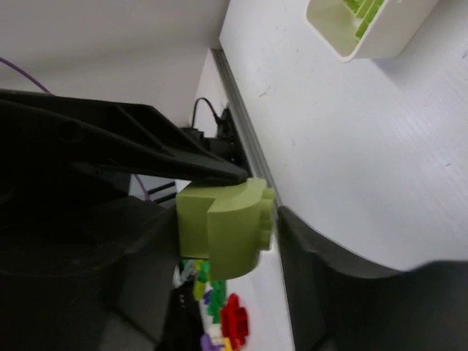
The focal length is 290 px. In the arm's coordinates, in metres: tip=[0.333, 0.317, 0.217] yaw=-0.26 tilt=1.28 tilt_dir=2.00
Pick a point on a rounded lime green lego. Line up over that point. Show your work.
Rounded lime green lego: at (224, 221)
Where the gripper would land: (453, 193)
Offset right in the image ≈ 0.031 m (measured in the arm's xy plane; from this camera angle, the point appears left of the landing spot)
Offset up in the image ≈ 0.001 m
Image right, in the arm's axes = (cos(yaw), sin(yaw)) = (cos(-0.26), sin(-0.26)) = (0.966, -0.257)
Image up, in the arm's axes = (-sin(yaw), cos(yaw)) = (0.257, 0.966)
Move = offset right × image right + offset up × image up = 0.031 × (0.966, -0.257) + 0.001 × (0.257, 0.966) = (0.030, -0.007) m
New position = tip + move = (0.333, 0.317) + (0.030, -0.007) = (0.363, 0.310) m
Length of the move = √(0.030² + (-0.007)²) = 0.031 m
Lined up before moving (within 0.02 m)? 0.031 ≥ 0.02, so no
